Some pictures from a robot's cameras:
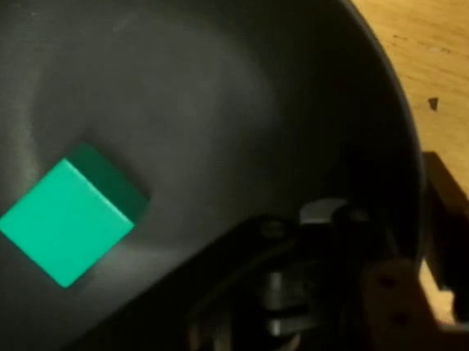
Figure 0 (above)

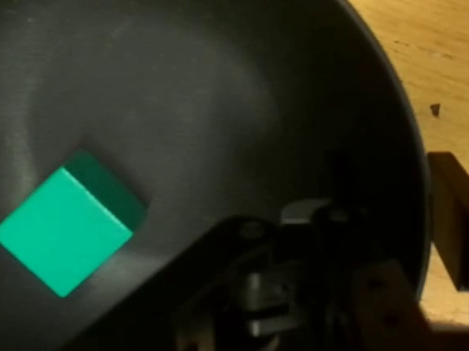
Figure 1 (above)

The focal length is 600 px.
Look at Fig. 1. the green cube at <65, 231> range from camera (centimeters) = 18.5
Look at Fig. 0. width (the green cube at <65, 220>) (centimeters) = 3.8
